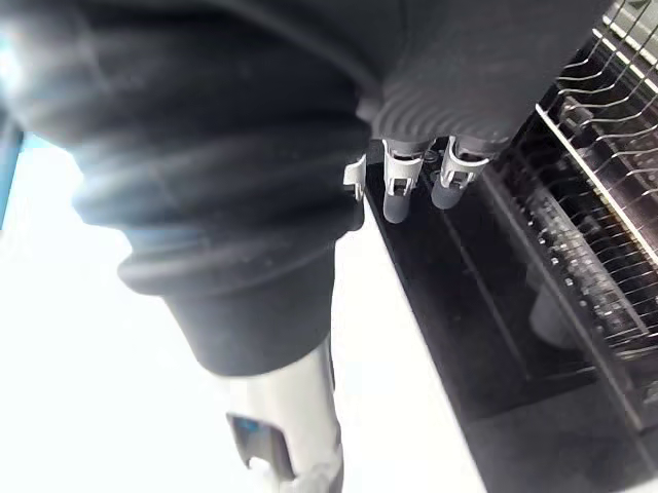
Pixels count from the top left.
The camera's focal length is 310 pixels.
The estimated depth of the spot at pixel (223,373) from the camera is 2.7 inches.
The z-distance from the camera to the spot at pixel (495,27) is 2.5 inches.
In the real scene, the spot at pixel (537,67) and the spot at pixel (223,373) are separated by 4.0 inches, point to point.
